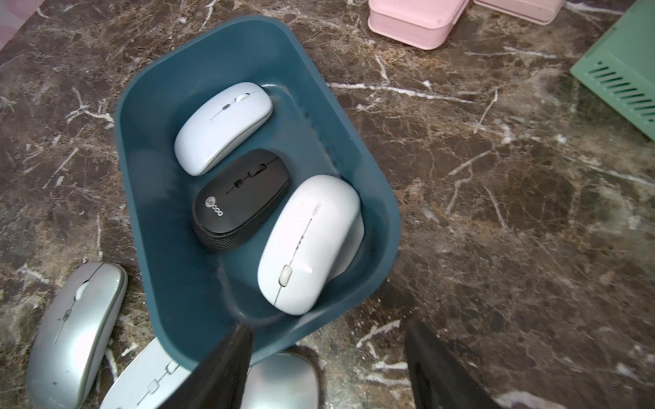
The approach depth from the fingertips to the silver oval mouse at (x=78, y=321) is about 7 centimetres.
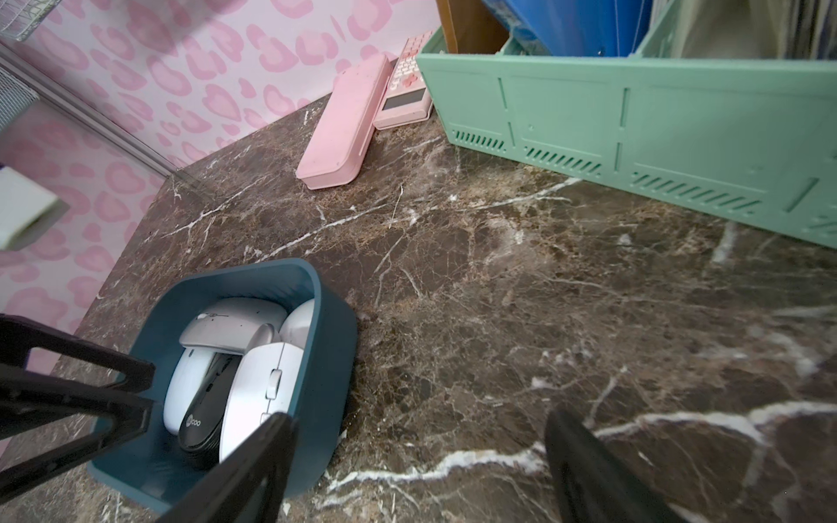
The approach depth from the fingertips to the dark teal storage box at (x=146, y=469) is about 8 centimetres.
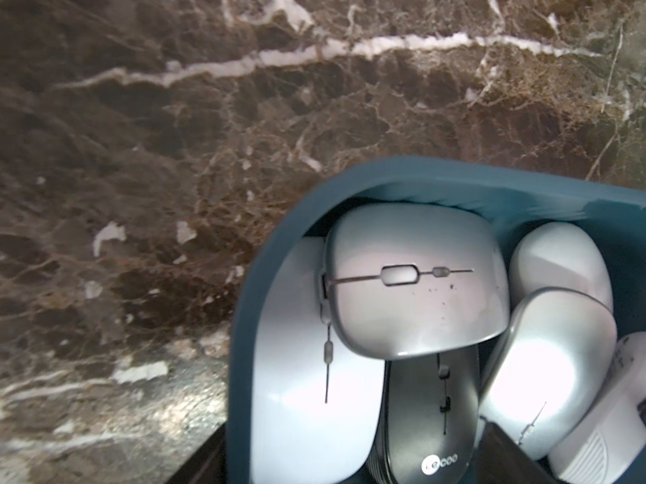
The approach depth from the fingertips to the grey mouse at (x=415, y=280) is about 4 centimetres.
